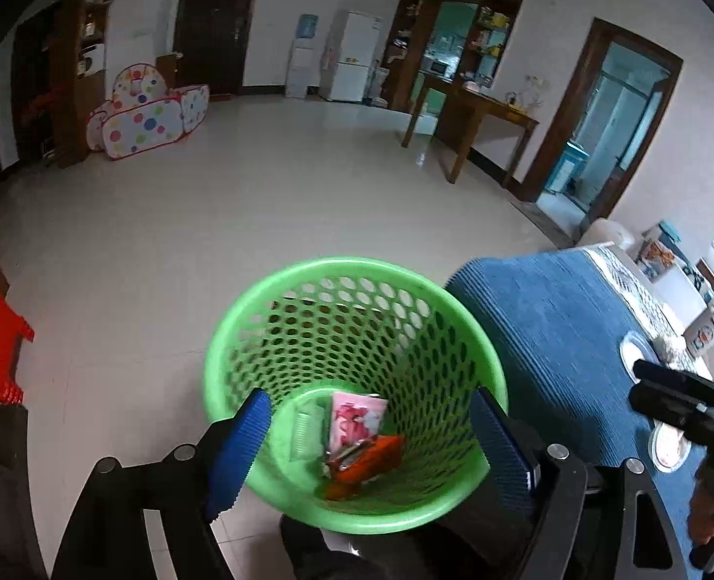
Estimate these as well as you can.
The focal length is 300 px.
So how far away from us is point (434, 273) in this picture (cm)? Leave out the unit. -> 142
Distance from camera to point (522, 195) minus distance to point (270, 304): what is it (cm)? Leave out the unit. -> 217
I need to know which is nearer the camera, point (216, 218) or point (412, 59). -> point (216, 218)
does point (308, 108) sit further than 130 cm away from the lens
Yes or no? -> yes
the camera and point (473, 202) more than 100 cm apart? Yes or no? -> yes
What's the length of the vector from point (270, 304) to point (216, 218) (cm)? Leave out the unit. -> 133
Could you tell me how far apart point (308, 108) and point (412, 59) really are (cm)? Leave out the unit. -> 179
